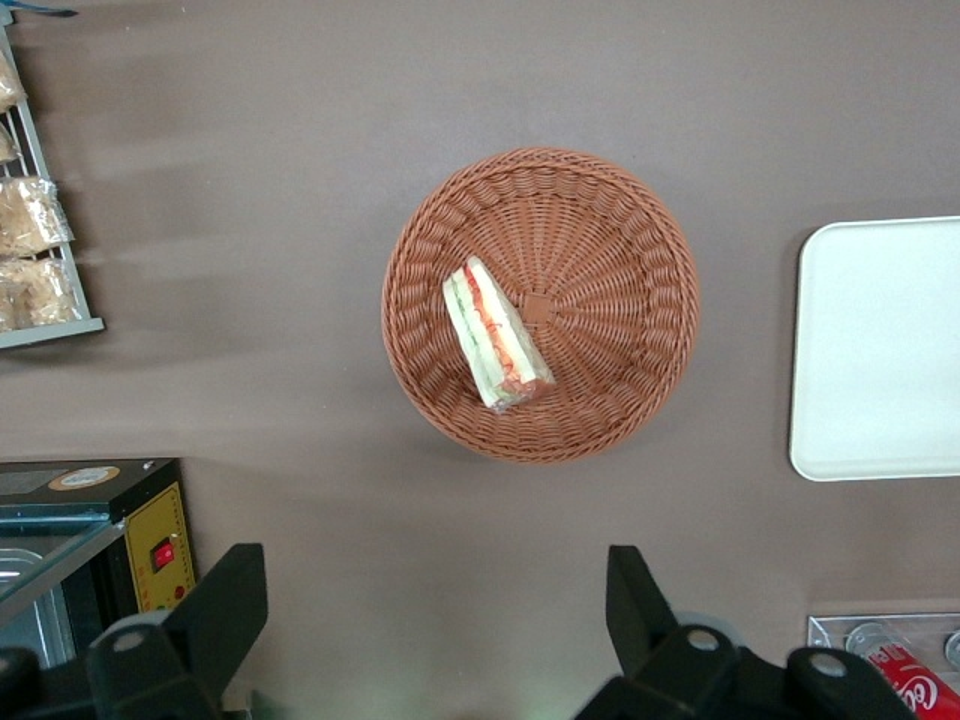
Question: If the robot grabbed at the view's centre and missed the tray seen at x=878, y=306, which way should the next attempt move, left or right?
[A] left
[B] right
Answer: B

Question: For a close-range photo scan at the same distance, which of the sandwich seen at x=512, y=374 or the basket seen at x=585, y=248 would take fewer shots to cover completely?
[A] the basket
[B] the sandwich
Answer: B

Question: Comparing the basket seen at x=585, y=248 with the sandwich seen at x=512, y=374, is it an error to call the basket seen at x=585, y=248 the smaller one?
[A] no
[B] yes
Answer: B

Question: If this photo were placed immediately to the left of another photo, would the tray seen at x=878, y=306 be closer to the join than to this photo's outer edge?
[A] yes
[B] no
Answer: A

